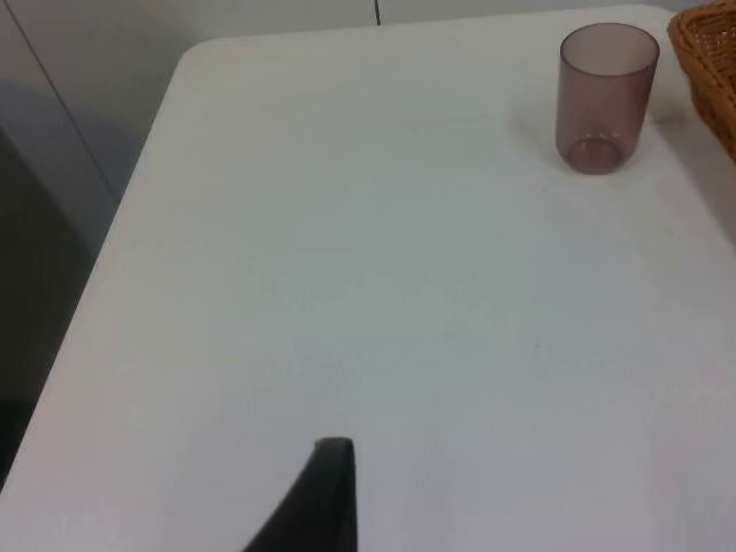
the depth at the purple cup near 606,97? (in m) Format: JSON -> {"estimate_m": 0.508}
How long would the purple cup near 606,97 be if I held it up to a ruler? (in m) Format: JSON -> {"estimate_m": 0.111}
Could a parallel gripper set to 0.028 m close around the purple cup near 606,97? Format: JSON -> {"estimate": false}
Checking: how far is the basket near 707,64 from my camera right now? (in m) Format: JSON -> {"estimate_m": 0.531}
